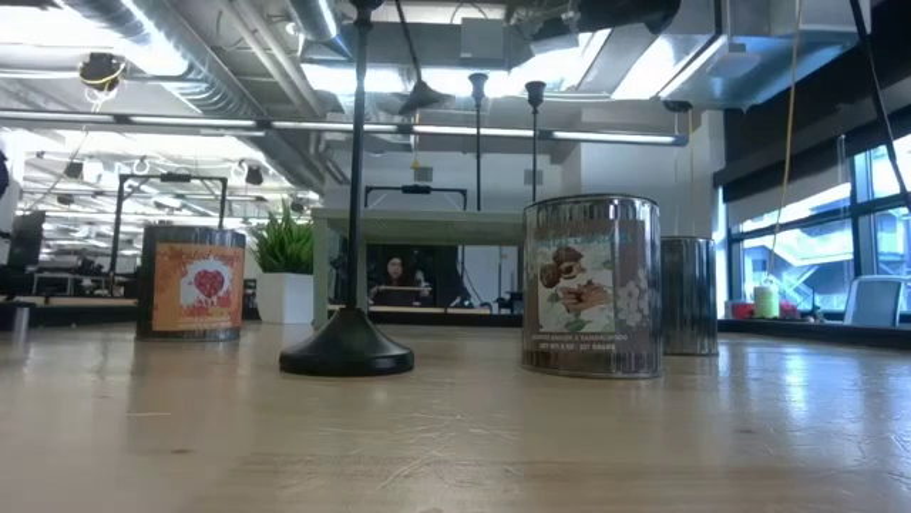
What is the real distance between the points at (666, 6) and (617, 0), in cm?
11.5
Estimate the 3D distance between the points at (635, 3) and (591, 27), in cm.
4.2
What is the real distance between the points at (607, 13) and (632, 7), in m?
0.022
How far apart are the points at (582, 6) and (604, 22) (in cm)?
4.2
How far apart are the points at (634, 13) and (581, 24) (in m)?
0.046
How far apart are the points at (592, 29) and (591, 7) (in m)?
0.042
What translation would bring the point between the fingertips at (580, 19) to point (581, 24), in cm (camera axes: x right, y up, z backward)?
0.5, 0.3, -1.5
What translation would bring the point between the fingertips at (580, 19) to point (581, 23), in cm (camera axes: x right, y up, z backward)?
0.5, 0.4, -1.5
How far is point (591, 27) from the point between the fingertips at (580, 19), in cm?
1.9
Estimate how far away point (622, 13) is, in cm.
40.7
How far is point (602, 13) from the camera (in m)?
0.409
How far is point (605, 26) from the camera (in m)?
0.414
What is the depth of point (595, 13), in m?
0.409
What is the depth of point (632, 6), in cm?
40.7
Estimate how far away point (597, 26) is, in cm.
40.9
